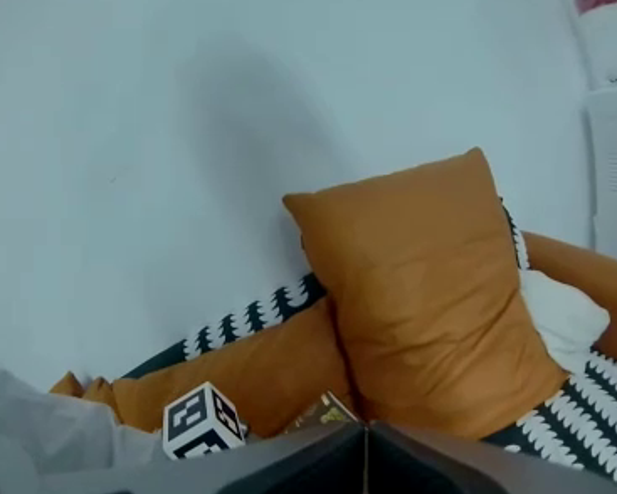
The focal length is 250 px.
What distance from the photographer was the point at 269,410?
1.263ft

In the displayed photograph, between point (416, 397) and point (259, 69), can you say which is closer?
point (416, 397)

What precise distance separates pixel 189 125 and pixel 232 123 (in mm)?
85

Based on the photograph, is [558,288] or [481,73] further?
[481,73]

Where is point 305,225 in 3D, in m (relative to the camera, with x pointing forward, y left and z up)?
(0.454, 0.006, 0.037)

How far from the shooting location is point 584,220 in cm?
55.4

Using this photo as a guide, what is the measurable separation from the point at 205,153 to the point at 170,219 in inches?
5.76

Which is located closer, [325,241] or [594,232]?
[325,241]

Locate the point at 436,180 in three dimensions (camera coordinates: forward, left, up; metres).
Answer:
(0.413, -0.219, 0.125)

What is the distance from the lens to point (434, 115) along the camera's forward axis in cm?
48.6

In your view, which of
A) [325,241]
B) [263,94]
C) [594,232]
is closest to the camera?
[325,241]

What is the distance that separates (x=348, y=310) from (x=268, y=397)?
209 mm

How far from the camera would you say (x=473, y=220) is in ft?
1.236

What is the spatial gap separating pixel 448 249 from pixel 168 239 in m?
0.531

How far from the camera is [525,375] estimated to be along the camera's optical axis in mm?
278

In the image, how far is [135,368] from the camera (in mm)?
577

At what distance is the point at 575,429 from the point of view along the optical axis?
187 millimetres

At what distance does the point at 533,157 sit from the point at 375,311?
2.010 ft

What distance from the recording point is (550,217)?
54.8 centimetres

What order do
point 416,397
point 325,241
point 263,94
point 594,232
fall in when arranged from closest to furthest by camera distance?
point 416,397
point 325,241
point 263,94
point 594,232

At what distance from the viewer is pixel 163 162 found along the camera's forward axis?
0.487 metres

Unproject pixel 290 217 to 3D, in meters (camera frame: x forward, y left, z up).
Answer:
(0.523, 0.037, 0.059)

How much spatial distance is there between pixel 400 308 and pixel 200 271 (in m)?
0.413
